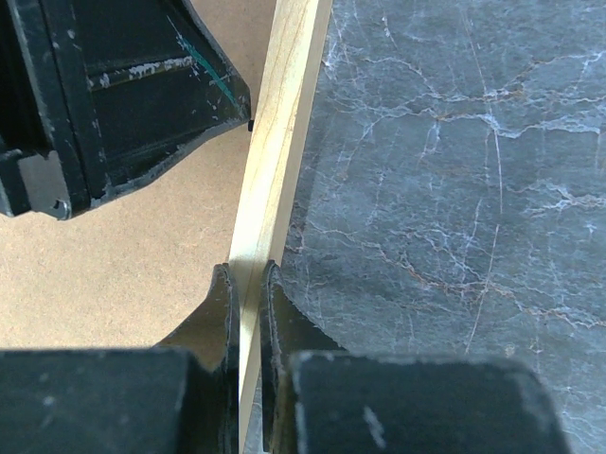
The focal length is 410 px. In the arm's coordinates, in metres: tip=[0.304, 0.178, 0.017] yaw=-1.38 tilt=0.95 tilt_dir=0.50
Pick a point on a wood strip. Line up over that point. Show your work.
Wood strip: pixel (285, 71)
Going straight down, the gripper lands at: (264, 271)
Offset right in the picture ≈ 0.014 m
Offset up in the picture ≈ 0.072 m
Picture right, in the arm's axes = (cos(yaw), sin(yaw)) = (cos(-1.38), sin(-1.38)) = (0.190, -0.982)
Picture up, in the arm's axes = (-sin(yaw), cos(yaw)) = (0.982, 0.190)
Move = offset right · picture right + offset up · picture up = 0.014 · (0.190, -0.982) + 0.072 · (0.982, 0.190) = (0.073, 0.000) m
Goal = tip + move = (0.304, 0.178) + (0.073, 0.000) = (0.377, 0.178) m
Distance to move = √(0.073² + 0.000²) = 0.073 m
Lined up before the move (within 0.02 m)? 0.073 ≥ 0.02, so no
